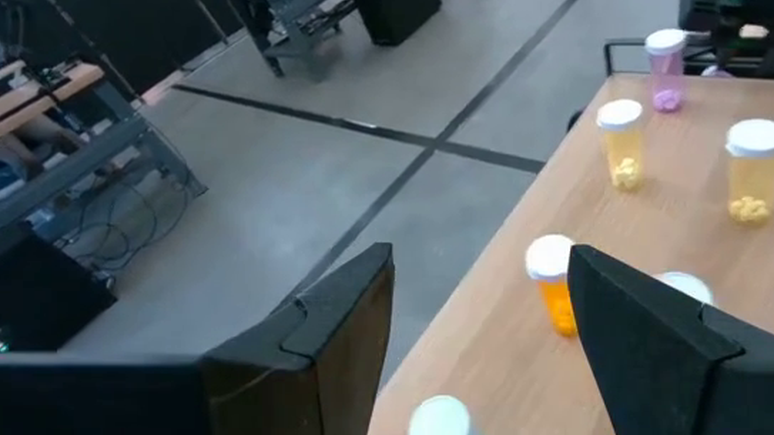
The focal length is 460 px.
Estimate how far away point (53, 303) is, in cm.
202.8
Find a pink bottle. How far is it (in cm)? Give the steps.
Position in the image: (664, 44)
Edges: (666, 29), (666, 111)
Size in the image = 111 − 29 = 82 px
Physical size ≈ 6.4 cm
Depth = focal length × physical size / size in the image = 460 × 6.4 / 82 = 35.9 cm
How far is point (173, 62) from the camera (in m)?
4.088
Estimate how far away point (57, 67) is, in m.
2.397
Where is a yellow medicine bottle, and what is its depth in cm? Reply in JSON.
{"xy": [756, 137], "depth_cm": 23.9}
